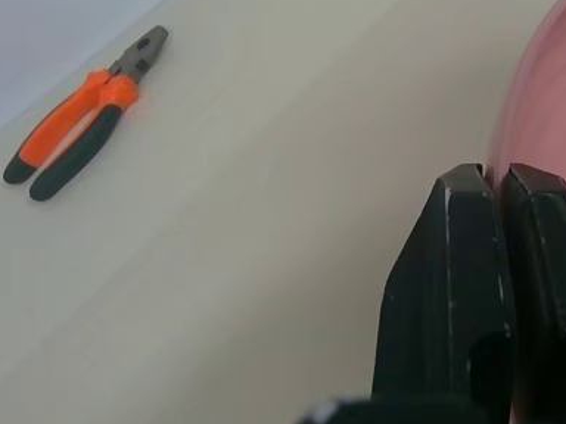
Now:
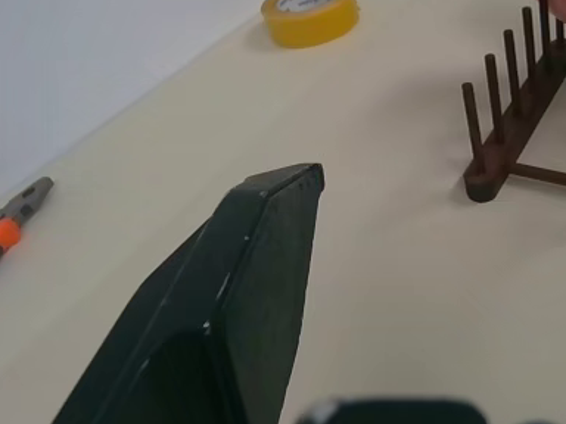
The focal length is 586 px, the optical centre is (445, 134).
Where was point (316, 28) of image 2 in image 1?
out of view
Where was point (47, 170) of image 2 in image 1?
[161, 10]
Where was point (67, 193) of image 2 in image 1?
[182, 43]
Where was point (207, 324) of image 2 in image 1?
on the gripper
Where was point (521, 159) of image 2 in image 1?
out of view
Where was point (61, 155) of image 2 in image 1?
out of view
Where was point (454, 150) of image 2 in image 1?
out of view
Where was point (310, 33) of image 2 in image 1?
out of view
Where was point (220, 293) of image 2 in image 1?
on the gripper
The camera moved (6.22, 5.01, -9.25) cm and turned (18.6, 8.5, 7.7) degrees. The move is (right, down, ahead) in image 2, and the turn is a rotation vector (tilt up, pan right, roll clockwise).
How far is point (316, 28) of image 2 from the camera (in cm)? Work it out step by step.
In image 1: out of view, so can't triangulate
Estimated depth ~ 62.2 cm
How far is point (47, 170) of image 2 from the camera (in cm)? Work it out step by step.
In image 1: (161, 10)
Lens distortion: too large to triangulate
Estimated depth ~ 51.9 cm
